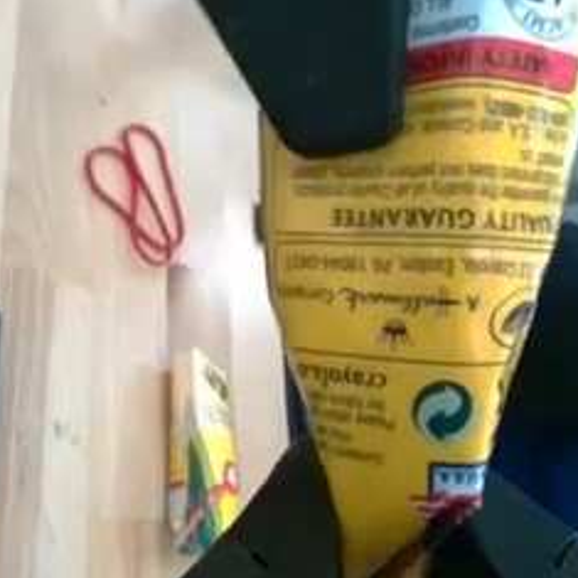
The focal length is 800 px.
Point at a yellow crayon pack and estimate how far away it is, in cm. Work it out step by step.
Location: (202, 473)
Edges: (170, 451), (234, 451)
Size in the image = 234 - 170 = 64 px
Real size ≈ 2.9 cm
Distance from the camera = focal length * real size / size in the image = 800 * 2.9 / 64 = 36.2 cm
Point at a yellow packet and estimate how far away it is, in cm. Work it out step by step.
Location: (411, 227)
Edges: (265, 203), (547, 257)
Size in the image = sqrt((547 - 265)^2 + (257 - 203)^2) = 287 px
Real size ≈ 2.6 cm
Distance from the camera = focal length * real size / size in the image = 800 * 2.6 / 287 = 7.2 cm
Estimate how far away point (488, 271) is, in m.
0.068
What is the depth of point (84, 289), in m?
0.360
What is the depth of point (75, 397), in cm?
34.0
